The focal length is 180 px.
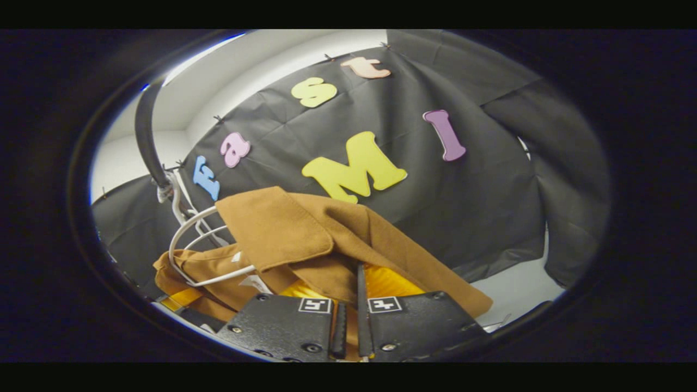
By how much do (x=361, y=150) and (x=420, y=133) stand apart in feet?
0.907

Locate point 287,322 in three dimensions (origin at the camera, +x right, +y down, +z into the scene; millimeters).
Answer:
(-24, 54, 62)

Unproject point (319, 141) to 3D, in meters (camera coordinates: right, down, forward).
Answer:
(-0.117, -0.396, 0.810)

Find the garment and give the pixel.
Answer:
(305,234)

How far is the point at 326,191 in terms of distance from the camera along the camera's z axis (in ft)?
3.005

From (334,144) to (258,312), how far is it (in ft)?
2.751

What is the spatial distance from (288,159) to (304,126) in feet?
0.764

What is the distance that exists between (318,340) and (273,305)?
0.034m

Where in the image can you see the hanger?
[173,244]

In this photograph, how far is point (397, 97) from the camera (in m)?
0.595

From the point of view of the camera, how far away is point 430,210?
2.643ft

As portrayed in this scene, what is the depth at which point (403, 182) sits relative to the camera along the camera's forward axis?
0.765 m

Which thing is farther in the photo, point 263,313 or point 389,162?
point 389,162

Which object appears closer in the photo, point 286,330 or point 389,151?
point 286,330

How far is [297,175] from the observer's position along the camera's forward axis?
945 millimetres

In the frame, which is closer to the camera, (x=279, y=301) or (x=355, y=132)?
(x=279, y=301)

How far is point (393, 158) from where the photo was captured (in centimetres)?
73.1

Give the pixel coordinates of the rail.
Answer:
[146, 136]

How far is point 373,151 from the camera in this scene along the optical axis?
73.9 centimetres

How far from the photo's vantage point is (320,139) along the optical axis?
80.2 cm
